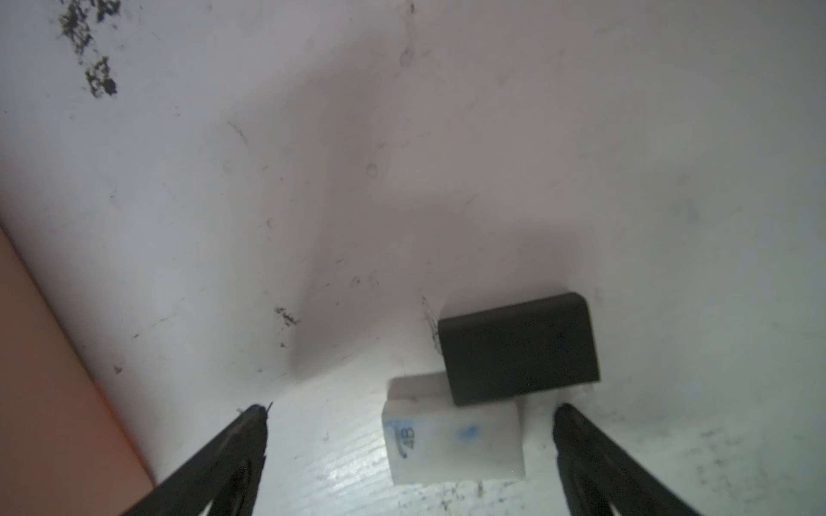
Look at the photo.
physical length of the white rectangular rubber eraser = 4 centimeters.
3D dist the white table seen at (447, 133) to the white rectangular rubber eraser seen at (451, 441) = 9 centimeters.
